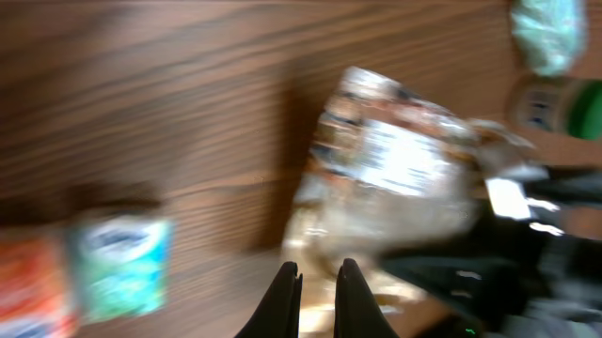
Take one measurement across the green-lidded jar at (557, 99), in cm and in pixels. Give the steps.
Real size ≈ 6.3 cm
Edge pixels: (555, 131), (560, 78)
Size in pixels = sqrt((560 - 555)^2 + (131 - 78)^2) = 53 px
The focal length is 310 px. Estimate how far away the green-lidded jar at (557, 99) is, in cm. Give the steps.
Distance from the camera = focal length * real size / size in pixels = 310 * 6.3 / 53 = 36.8 cm
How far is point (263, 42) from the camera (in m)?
0.211
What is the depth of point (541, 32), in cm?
33.1
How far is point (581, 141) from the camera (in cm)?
53.6
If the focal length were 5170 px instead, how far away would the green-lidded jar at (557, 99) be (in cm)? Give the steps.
Distance from the camera = focal length * real size / size in pixels = 5170 * 6.3 / 53 = 614.5 cm
